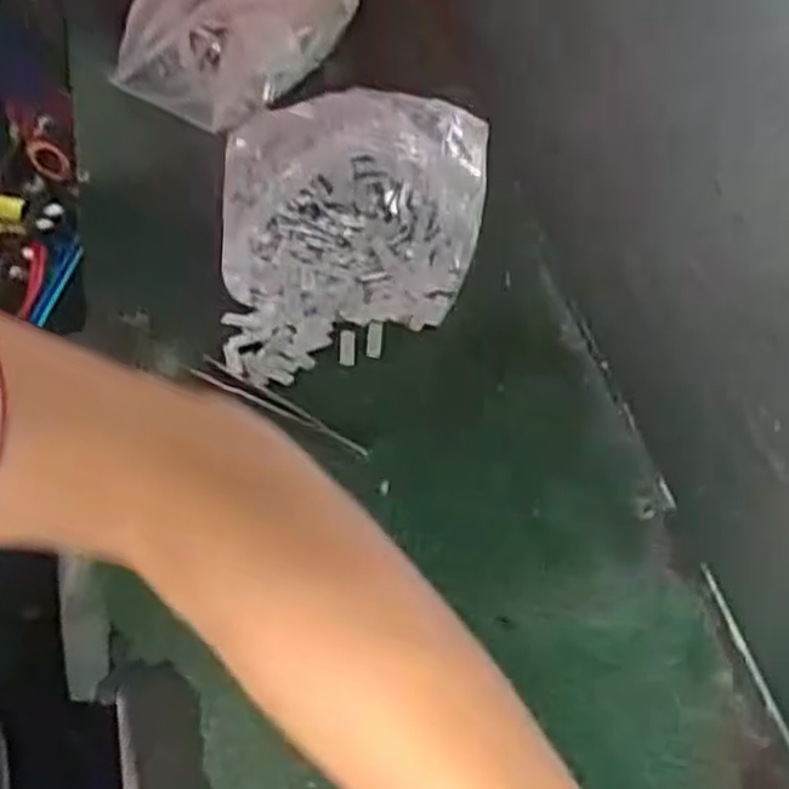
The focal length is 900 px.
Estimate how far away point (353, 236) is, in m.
0.514
